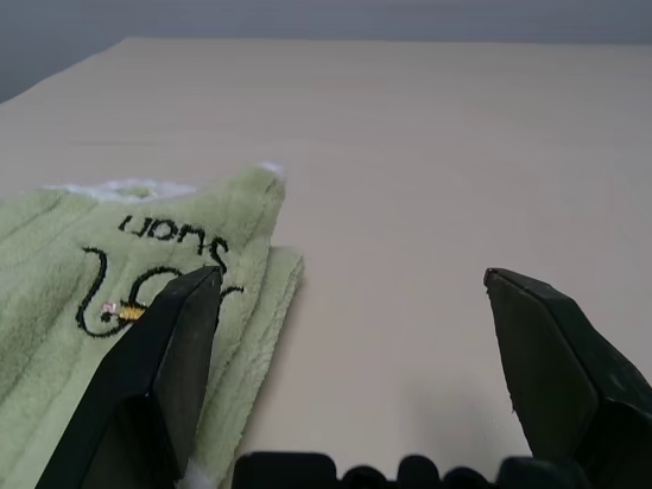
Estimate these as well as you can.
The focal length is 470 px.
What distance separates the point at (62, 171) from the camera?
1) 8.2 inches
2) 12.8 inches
2)

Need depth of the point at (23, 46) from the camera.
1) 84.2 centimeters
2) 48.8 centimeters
1)

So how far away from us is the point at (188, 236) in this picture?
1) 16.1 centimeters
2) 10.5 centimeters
1)

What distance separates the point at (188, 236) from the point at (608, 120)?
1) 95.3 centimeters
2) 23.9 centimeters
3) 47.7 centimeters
3)

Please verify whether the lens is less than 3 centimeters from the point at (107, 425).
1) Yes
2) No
2)

